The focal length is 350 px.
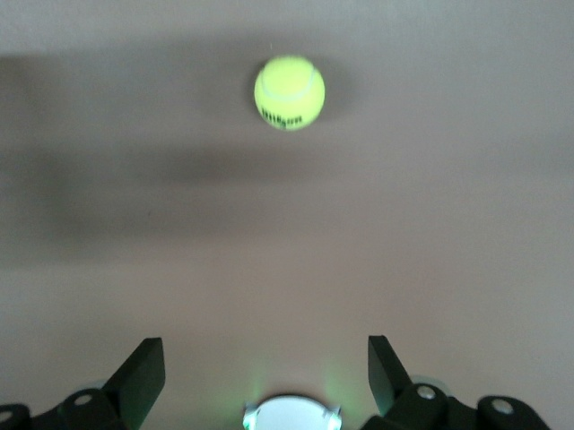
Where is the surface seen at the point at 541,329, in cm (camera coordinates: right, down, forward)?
(38.2, 17.1, 52.0)

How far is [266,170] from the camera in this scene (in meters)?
0.41

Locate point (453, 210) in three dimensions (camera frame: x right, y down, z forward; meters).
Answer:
(0.202, -0.008, 0.425)

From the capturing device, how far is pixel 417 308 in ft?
1.68

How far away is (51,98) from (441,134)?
0.43 m

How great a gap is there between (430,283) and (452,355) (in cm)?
16.6

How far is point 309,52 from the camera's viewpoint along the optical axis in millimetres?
344

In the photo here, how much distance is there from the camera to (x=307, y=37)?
0.34 meters

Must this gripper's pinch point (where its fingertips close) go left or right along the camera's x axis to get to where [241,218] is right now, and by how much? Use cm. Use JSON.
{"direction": "left", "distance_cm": 5.0}

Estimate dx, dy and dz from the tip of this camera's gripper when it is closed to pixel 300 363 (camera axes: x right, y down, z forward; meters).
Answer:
(0.029, 0.191, 0.427)

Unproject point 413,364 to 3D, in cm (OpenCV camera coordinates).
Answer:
(20.9, 24.8, 57.7)

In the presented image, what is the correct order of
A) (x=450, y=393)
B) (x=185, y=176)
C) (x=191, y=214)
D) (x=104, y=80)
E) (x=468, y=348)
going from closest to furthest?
(x=104, y=80)
(x=185, y=176)
(x=191, y=214)
(x=468, y=348)
(x=450, y=393)

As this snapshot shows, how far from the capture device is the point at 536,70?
34.1cm

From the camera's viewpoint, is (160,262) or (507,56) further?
(160,262)

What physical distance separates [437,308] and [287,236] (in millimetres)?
252

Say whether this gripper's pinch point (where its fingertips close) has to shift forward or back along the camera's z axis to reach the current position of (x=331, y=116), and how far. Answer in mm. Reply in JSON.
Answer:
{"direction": "forward", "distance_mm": 211}

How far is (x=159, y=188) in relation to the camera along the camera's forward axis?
43.2 cm

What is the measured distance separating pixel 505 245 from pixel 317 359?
0.34 meters

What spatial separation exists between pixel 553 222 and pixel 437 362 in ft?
0.95

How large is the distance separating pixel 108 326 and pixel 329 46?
0.54 m

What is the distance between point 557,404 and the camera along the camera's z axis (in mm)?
611

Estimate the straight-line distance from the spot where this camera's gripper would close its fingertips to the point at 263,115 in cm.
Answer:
23.5

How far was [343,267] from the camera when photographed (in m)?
0.48

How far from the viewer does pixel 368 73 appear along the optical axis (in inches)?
13.83

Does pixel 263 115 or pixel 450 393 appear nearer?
pixel 263 115

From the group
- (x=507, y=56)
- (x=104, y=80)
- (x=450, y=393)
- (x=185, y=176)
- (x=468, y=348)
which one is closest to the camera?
(x=507, y=56)

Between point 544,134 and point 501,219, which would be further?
point 501,219
